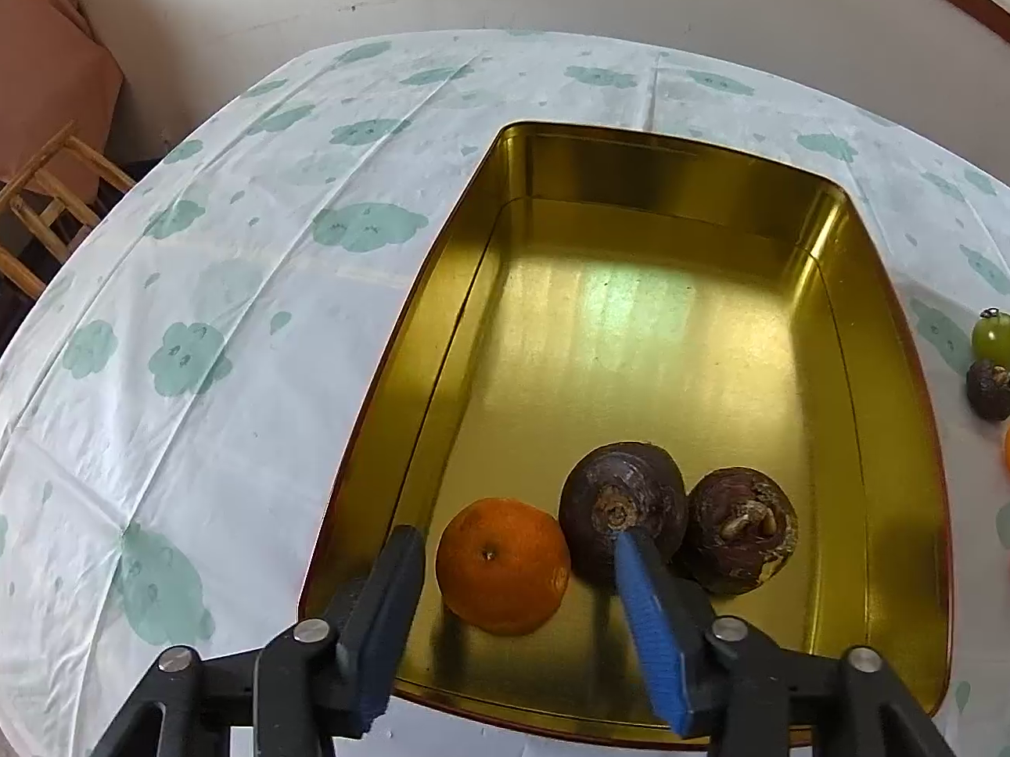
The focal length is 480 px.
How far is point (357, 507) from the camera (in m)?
0.12
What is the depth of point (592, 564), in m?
0.13
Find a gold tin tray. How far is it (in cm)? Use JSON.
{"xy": [892, 353], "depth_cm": 13.9}
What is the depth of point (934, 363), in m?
0.18
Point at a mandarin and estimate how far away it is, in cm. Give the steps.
Position in the image: (504, 566)
Opposite edges: (439, 540), (565, 593)
Span in the image = √((565 - 439)² + (593 - 540)²) = 137 px
Actual span ≈ 3.7 cm
Distance = focal length · actual span / span in the image = 480 · 3.7 / 137 = 13.0 cm
